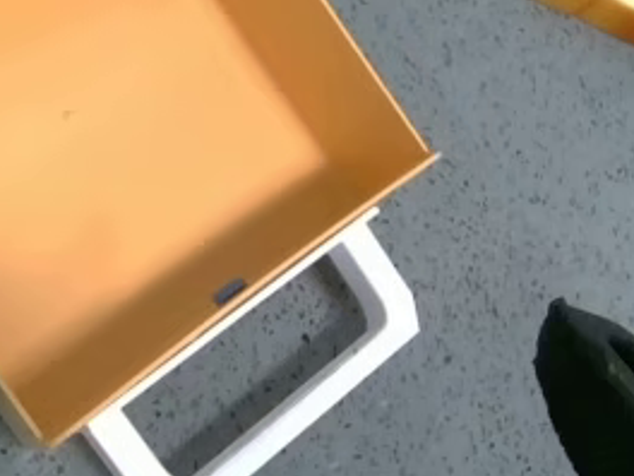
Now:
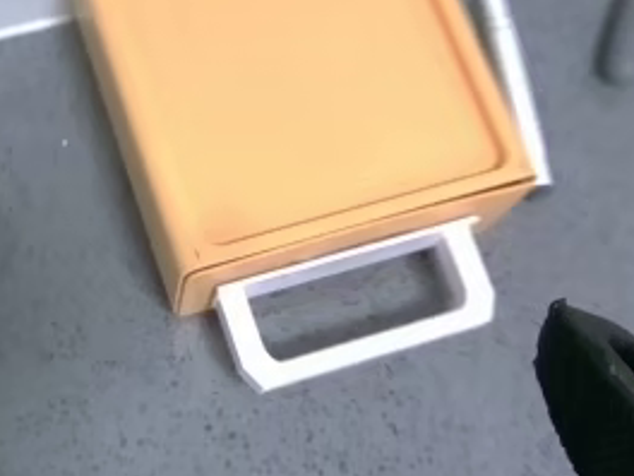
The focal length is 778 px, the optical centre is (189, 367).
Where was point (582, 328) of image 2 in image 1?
on the gripper
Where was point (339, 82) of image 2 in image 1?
out of view
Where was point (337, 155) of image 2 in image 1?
out of view
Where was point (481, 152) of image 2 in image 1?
out of view
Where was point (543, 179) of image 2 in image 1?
out of view
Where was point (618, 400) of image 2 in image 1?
on the gripper
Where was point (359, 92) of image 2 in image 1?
out of view
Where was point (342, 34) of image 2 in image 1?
out of view
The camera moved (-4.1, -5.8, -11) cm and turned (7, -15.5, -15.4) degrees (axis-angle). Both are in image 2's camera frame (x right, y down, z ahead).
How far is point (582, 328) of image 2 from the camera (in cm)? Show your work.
Same point in image 1: it moves with the camera, so can't triangulate
Estimated depth ≈ 10.6 cm
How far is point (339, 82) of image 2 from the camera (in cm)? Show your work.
Same point in image 1: out of view, so can't triangulate
Estimated depth ≈ 40.8 cm
